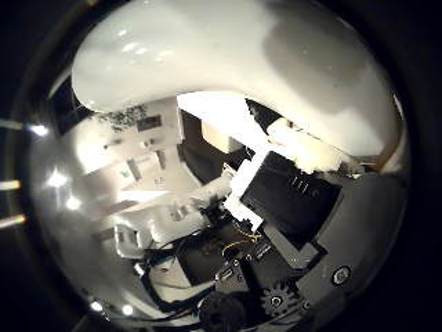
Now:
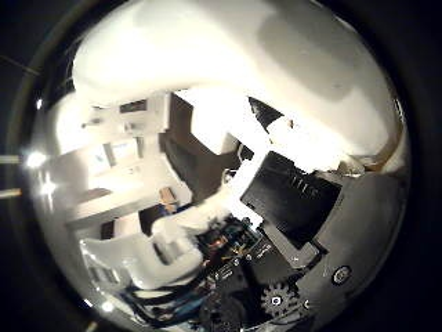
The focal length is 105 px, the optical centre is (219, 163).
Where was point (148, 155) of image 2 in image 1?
[170, 166]
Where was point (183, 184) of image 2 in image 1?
[204, 189]
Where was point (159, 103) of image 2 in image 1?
[172, 117]
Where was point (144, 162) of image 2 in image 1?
[166, 173]
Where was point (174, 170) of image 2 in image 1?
[196, 177]
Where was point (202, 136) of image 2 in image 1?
[212, 140]
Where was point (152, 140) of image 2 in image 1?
[172, 151]
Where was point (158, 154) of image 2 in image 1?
[178, 163]
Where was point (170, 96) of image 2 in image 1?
[181, 110]
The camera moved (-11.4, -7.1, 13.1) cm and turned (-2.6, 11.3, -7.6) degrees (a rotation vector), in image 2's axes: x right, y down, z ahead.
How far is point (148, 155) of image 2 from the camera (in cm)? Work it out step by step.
Same point in image 1: (170, 166)
Lens distortion: too large to triangulate
Estimated depth ≈ 300.8 cm
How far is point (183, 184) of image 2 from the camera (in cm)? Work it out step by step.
Same point in image 1: (204, 189)
Lens distortion: small
With the camera's turn undone = (204, 189) rotated by (2.6, -11.3, 7.6) degrees = (179, 182)
Disparity in x = 179 - 183 = -4 px, too small to triangulate
Estimated depth ≈ 281.4 cm
